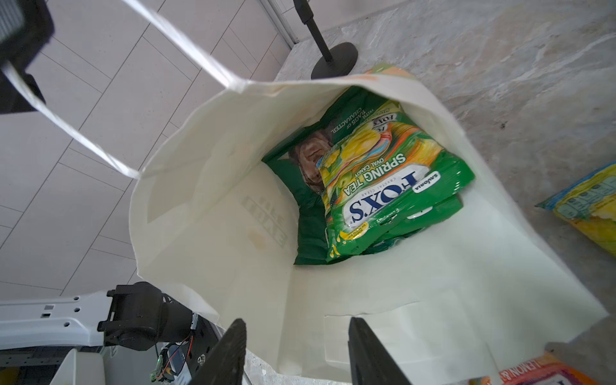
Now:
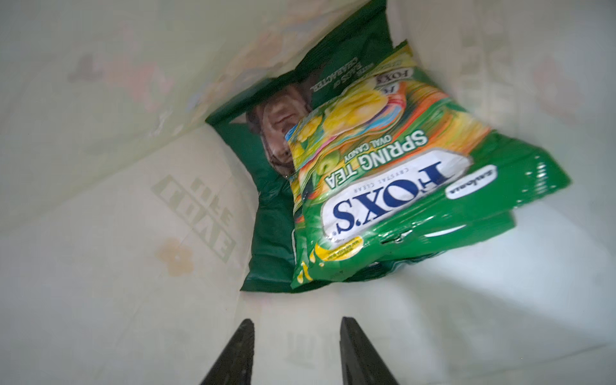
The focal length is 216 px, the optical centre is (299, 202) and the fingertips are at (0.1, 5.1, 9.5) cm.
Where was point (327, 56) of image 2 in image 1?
[340, 109]
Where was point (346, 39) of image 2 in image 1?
[353, 97]
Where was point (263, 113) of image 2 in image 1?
[299, 150]
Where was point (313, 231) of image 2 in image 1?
[338, 223]
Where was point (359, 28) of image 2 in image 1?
[360, 90]
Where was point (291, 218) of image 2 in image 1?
[323, 220]
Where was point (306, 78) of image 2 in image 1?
[327, 125]
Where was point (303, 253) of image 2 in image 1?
[333, 239]
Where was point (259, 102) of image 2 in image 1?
[297, 144]
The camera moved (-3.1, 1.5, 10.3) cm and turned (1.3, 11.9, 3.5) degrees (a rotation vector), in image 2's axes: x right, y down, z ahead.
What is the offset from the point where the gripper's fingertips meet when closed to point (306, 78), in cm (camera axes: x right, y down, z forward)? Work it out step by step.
Same point in image 1: (327, 125)
Lens distortion: small
Corrected for the turn = (327, 125) rotated by (-1.3, -11.9, -3.5) degrees = (277, 131)
Shift in y = 131 - 78 = 53 px
Pixels from centre = 131 - 202 = -71 px
Depth = (focal length · move down - pixels from centre · move ahead) / shift = (216 · 1.5 - (-71) · 10.3) / 53 = (324 - (-731.3)) / 53 = 1055.3 / 53 = 19.9 cm
Right of the camera ≈ 0.6 cm
Down from the camera ≈ -10.6 cm
Offset = (right, down, depth) - fingertips = (0.6, -10.6, 19.9) - (0.1, 5.1, 9.5) = (0.5, -15.7, 10.4) cm
Between the fingers? no
